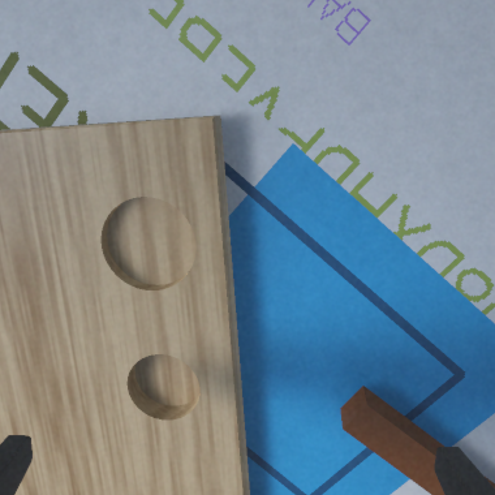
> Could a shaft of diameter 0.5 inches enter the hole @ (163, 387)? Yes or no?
yes
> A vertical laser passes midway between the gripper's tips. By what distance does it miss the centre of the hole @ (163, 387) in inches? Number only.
0.9
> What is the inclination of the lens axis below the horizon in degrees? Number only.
72
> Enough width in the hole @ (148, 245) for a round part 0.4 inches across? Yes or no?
yes
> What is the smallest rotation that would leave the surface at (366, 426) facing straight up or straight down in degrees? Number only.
0
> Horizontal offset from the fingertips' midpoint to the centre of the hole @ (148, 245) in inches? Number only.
1.6
